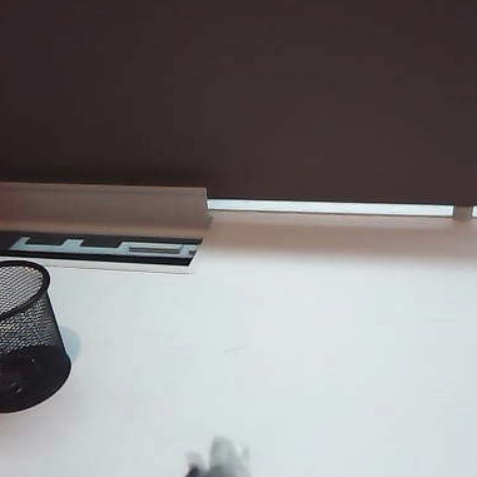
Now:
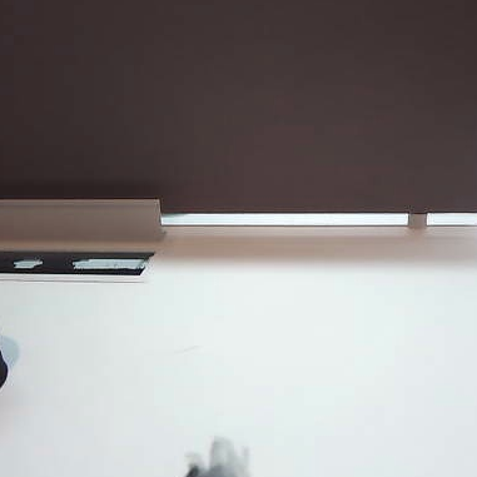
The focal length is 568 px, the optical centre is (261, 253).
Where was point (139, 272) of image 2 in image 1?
[188, 262]
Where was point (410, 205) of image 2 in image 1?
[454, 199]
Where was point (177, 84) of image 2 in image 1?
[224, 76]
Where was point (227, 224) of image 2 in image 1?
[271, 210]
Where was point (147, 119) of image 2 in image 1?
[194, 109]
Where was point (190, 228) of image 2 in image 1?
[237, 213]
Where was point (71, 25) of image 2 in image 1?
[122, 17]
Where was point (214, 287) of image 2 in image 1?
[259, 281]
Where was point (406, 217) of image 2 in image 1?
[451, 208]
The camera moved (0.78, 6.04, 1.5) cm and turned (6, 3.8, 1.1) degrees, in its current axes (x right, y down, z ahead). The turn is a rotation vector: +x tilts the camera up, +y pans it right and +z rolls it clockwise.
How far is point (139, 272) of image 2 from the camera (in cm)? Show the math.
In image 1: (188, 262)
Lens distortion: small
With the camera's turn undone = (188, 262) rotated by (-6, -3.8, -1.1) degrees = (149, 324)
Parallax in y = 324 - 272 = 52 px
Pixels from centre = 324 - 253 = 71 px
Depth = (focal length * move down - pixels from centre * move ahead) / parallax = (568 * 6.04 - 71 * 1.5) / 52 = (3430.72 - 106.5) / 52 = 3324.22 / 52 = 63.9 cm
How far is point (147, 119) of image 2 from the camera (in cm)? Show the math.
In image 1: (194, 109)
Lens distortion: small
With the camera's turn undone = (194, 109) rotated by (-6, -3.8, -1.1) degrees = (155, 171)
Parallax in y = 171 - 119 = 52 px
Pixels from centre = 171 - 253 = -82 px
Depth = (focal length * move down - pixels from centre * move ahead) / parallax = (568 * 6.04 - (-82) * 1.5) / 52 = (3430.72 - (-123)) / 52 = 3553.72 / 52 = 68.3 cm
